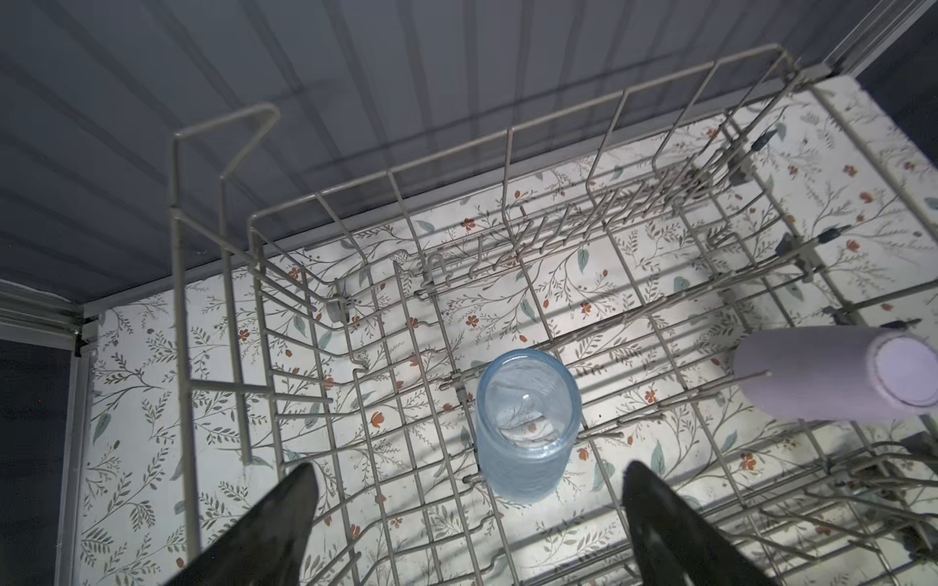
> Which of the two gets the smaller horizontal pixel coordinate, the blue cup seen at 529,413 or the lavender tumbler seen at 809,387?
The blue cup
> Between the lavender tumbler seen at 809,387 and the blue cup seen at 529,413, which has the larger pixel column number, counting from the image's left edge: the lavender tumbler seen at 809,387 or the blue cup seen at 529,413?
The lavender tumbler
